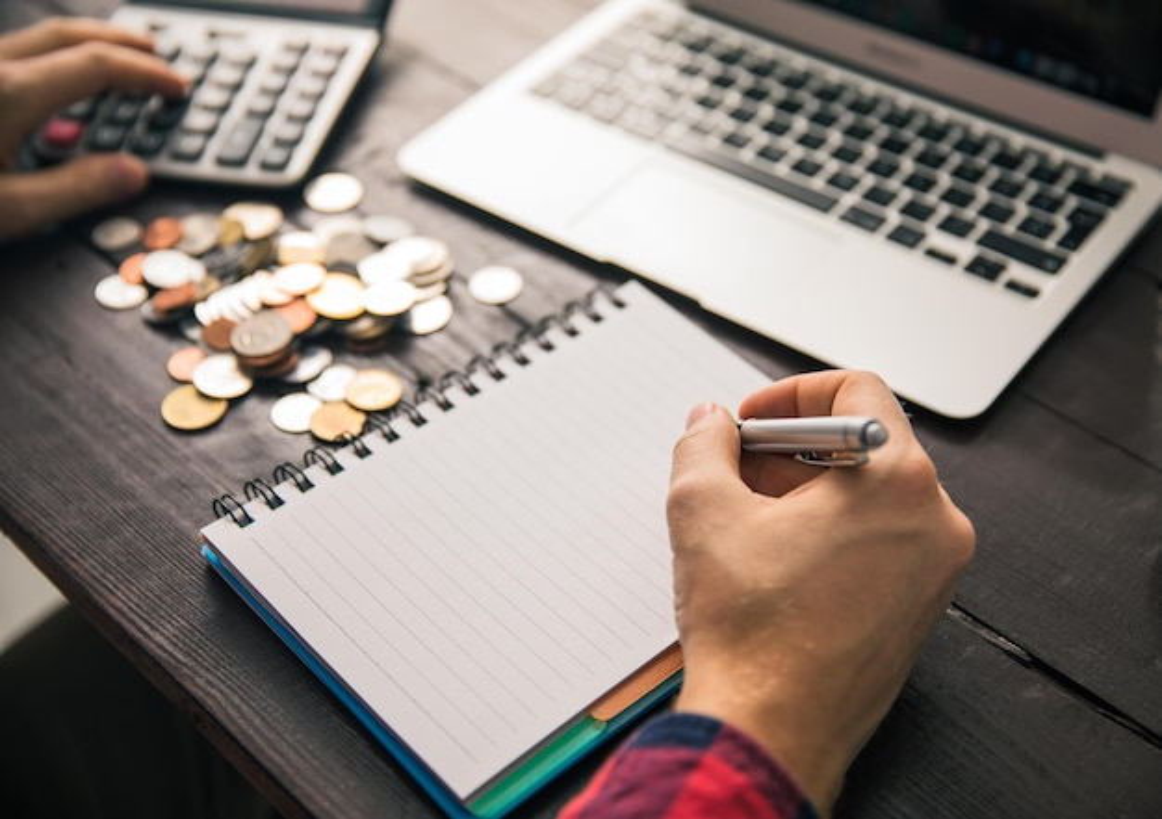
What depth does the camera see the pile of coin at x=284, y=303 at in centimeters?
83.5
From this photo, how wide is the pen clip at x=832, y=457 in centimeters?
0.5
How broad is the lined notepad page at x=498, y=545 in centimeters?
12.8
What is the maximum extent of the pile of coin at x=284, y=303 in centimeters?
19.1
